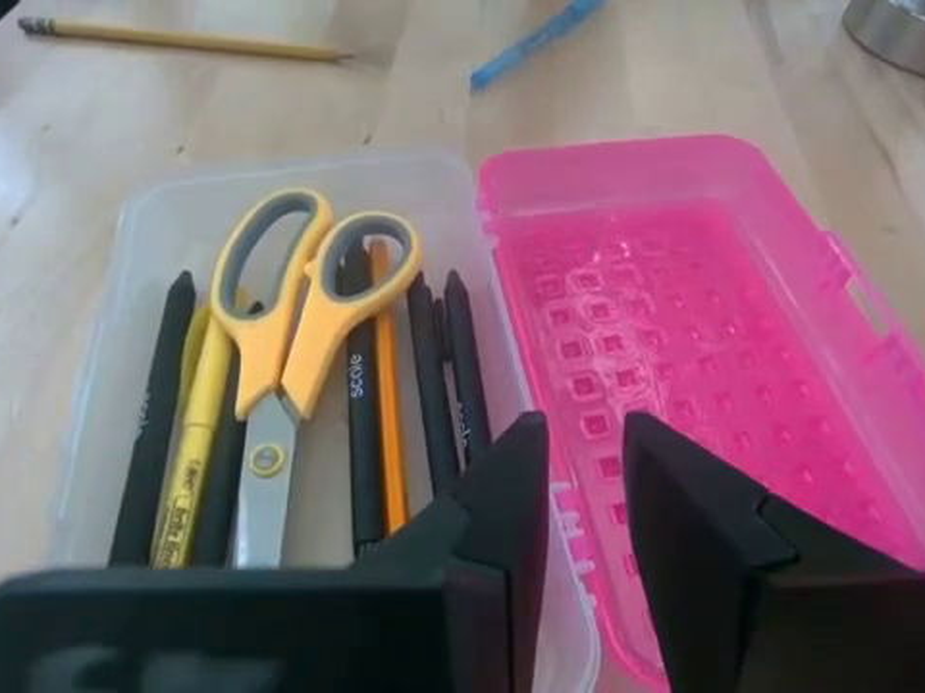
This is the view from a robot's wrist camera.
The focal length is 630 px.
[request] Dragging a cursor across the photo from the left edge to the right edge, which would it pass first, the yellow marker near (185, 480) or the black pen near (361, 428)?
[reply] the yellow marker
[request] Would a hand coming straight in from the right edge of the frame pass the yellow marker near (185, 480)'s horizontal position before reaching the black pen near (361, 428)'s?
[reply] no
